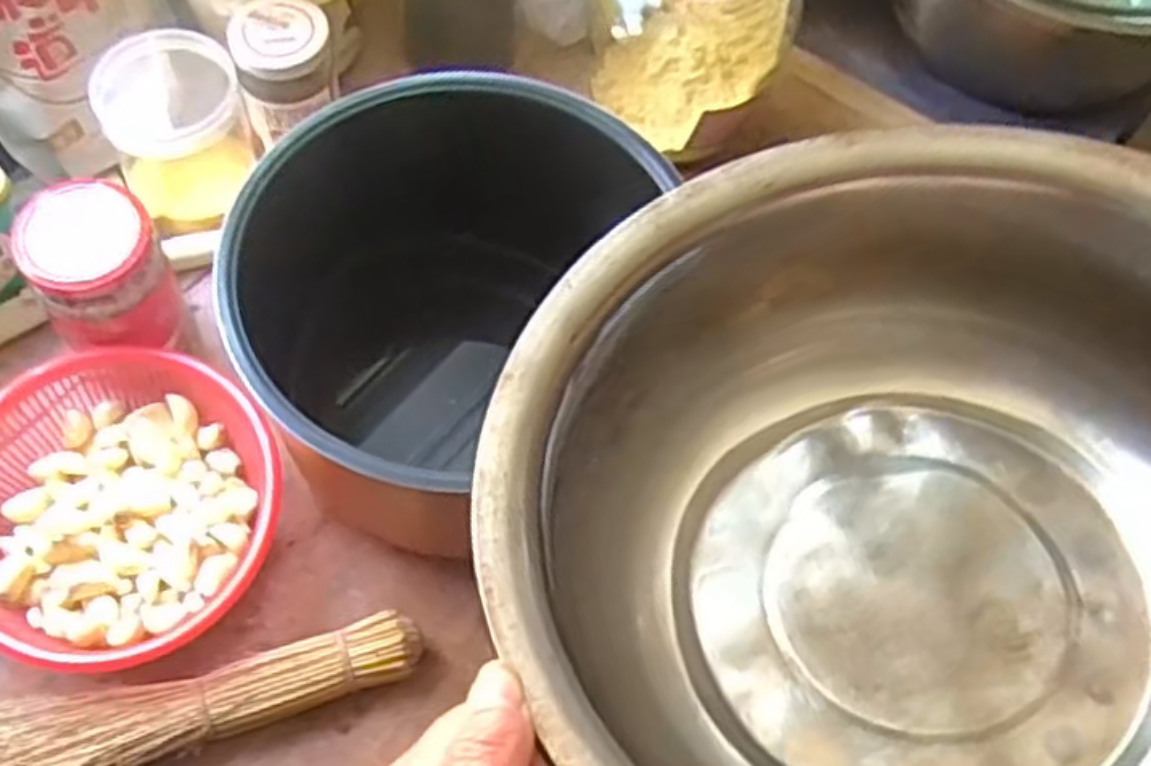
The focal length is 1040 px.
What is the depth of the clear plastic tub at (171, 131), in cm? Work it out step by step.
Edges: (129, 36), (217, 226)
True span ≈ 12.8 cm
Span in the image = √((217 - 129)² + (226 - 36)²) = 209 px
Depth = focal length × true span / span in the image = 1040 × 12.8 / 209 = 63.7 cm
